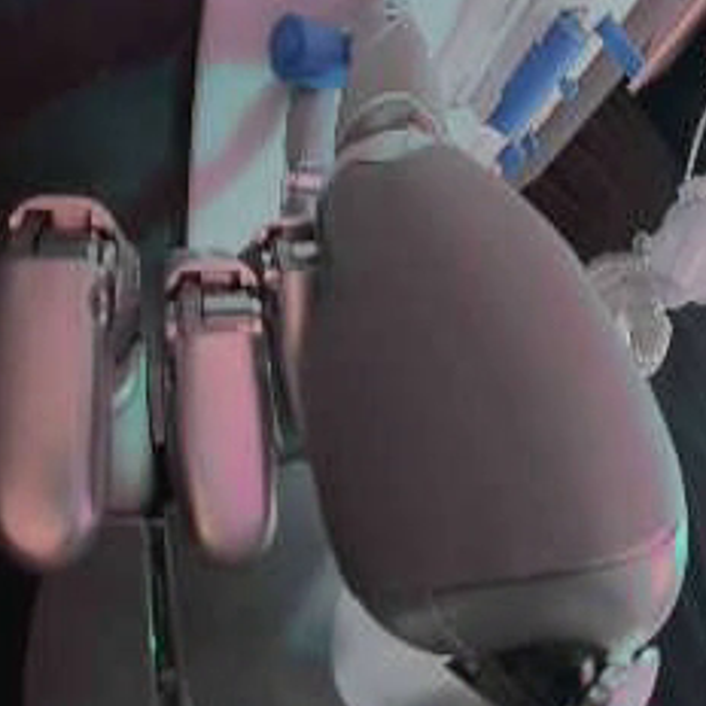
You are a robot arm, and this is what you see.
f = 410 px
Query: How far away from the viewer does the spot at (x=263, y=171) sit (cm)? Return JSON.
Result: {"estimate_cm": 13.9}
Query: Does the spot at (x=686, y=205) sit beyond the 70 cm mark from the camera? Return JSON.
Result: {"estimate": false}
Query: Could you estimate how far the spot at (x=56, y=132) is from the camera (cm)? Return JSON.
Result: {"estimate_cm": 7.8}
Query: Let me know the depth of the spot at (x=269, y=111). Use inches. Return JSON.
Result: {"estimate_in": 4.5}
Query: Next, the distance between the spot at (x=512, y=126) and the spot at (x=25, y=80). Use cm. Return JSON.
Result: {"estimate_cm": 21.9}
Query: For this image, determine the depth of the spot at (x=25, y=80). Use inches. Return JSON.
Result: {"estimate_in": 2.5}
